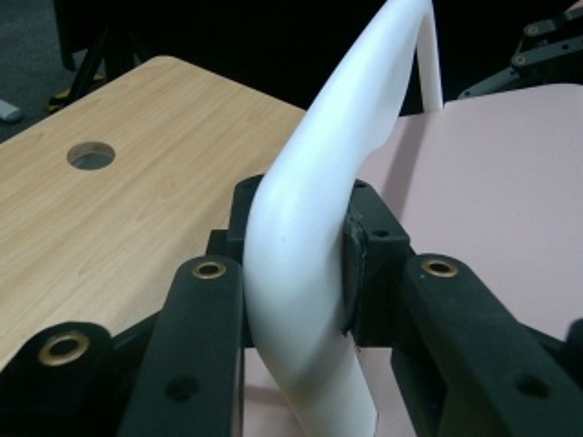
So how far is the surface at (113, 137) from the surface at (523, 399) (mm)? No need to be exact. The direct distance between the surface at (113, 137) and the surface at (523, 399) works out to 481 mm.
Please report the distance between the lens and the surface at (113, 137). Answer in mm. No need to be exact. From the look of it, the surface at (113, 137) is 452 mm from the camera.
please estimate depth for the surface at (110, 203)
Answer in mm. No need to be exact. The photo places the surface at (110, 203) at a depth of 385 mm.
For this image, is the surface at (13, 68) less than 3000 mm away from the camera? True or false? true
